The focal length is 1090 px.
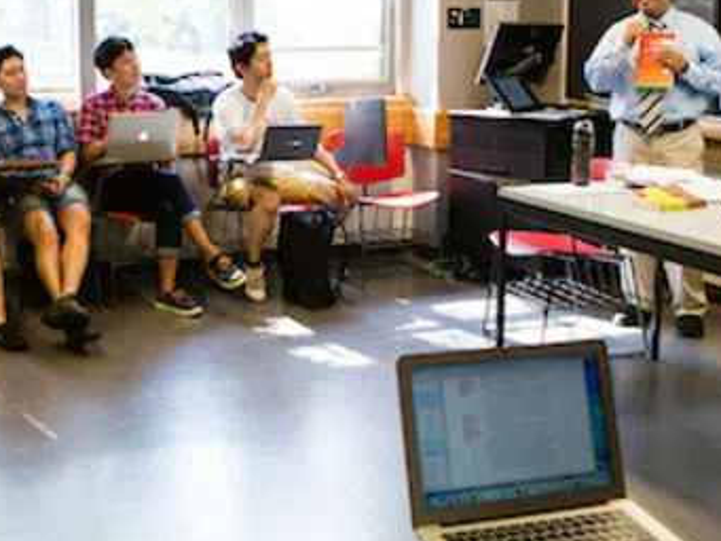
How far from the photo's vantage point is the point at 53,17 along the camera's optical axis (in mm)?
5895

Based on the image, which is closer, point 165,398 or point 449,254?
point 165,398

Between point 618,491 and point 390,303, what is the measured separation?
13.0 ft

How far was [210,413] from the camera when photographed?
4089mm

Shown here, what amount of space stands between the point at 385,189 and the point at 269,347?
2.15 m

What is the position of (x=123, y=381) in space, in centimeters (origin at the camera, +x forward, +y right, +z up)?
(441, -96, -45)

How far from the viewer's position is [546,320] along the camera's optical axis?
17.2ft

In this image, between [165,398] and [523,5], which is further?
[523,5]

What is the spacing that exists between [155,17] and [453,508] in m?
5.04

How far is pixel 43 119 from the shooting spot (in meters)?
5.38

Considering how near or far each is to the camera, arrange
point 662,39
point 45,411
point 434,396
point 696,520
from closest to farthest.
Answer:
point 434,396 → point 696,520 → point 45,411 → point 662,39

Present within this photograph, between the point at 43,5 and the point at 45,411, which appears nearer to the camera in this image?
the point at 45,411

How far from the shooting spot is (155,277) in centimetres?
609

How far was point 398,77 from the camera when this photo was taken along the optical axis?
22.5 ft

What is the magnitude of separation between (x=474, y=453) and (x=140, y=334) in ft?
11.7

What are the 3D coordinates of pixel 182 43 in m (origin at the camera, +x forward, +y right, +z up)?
(6.30, -1.04, 1.34)

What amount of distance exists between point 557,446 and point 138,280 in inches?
179

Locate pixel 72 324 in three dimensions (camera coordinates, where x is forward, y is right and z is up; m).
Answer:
(4.72, -1.26, -0.24)

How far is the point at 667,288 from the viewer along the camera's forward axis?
5.65m

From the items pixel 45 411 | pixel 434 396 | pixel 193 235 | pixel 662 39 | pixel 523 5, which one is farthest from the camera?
pixel 523 5

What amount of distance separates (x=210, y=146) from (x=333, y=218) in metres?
0.76

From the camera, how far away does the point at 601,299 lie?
223 inches

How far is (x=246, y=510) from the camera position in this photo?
331 cm
